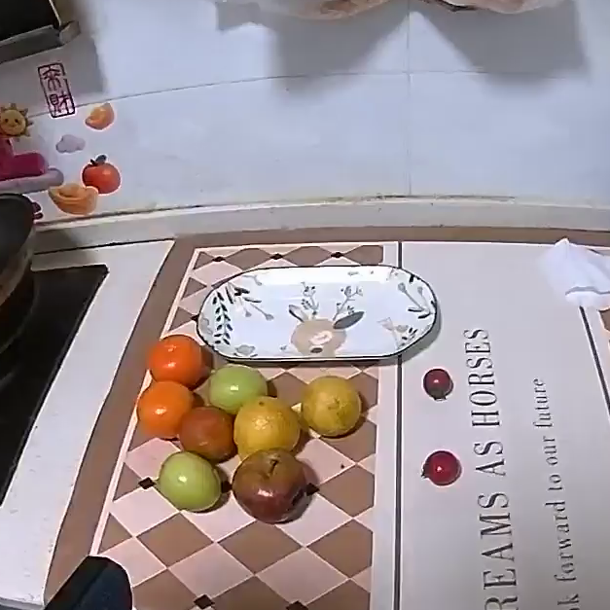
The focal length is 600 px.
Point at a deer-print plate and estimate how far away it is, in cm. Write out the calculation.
Position in the image: (325, 311)
Edges: (198, 317), (436, 310)
Apparent span = √((436 − 198)² + (317 − 310)²) = 238 px
Physical span ≈ 27.7 cm
Distance from the camera = focal length × physical span / apparent span = 600 × 27.7 / 238 = 69.8 cm
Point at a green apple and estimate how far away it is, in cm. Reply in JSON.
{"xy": [185, 478], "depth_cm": 51.9}
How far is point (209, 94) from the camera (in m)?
0.676
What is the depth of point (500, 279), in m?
0.744
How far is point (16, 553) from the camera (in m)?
0.508
